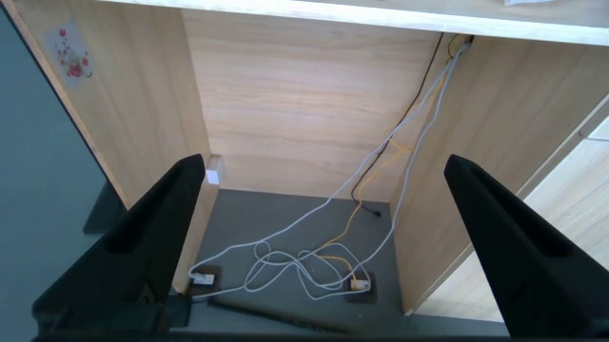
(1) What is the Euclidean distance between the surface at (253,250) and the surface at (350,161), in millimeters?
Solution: 498mm or so.
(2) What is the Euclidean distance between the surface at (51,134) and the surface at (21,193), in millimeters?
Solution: 322mm or so.
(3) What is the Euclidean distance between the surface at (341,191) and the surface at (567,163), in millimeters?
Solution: 864mm or so.
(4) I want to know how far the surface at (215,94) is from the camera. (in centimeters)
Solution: 101.7cm or so.
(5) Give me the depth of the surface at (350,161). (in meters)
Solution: Its depth is about 1.204m.
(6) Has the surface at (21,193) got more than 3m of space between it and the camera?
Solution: nope
